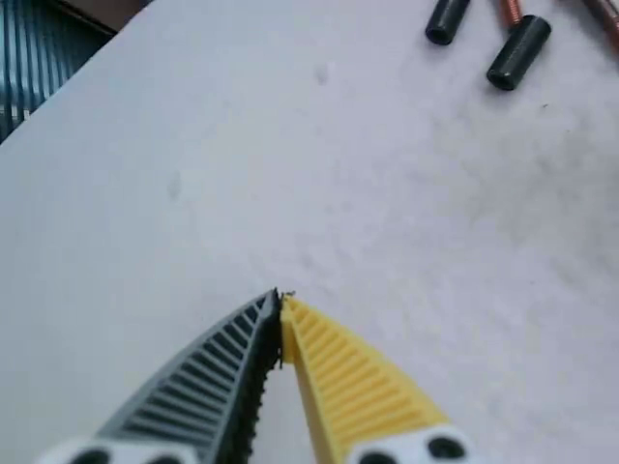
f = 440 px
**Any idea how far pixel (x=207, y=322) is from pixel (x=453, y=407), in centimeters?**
16.6 centimeters

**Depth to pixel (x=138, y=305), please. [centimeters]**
33.6 centimeters

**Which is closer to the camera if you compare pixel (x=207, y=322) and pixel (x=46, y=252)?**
pixel (x=207, y=322)

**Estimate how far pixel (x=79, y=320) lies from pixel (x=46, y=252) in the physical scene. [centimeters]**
9.5 centimeters

